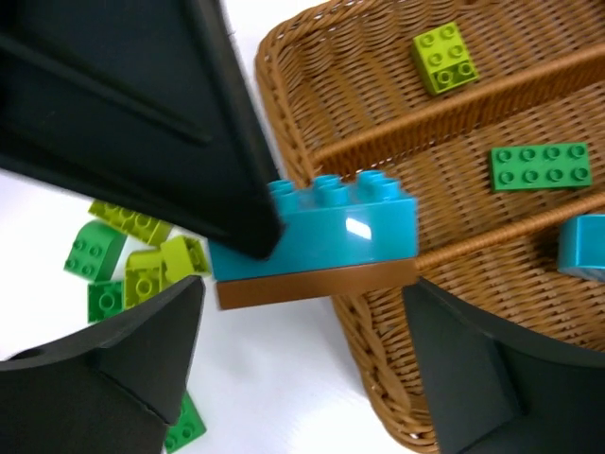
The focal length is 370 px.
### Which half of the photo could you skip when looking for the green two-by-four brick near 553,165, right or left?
left

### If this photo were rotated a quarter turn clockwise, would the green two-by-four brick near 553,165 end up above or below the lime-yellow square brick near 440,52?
below

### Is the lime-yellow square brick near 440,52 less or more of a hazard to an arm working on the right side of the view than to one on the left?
more

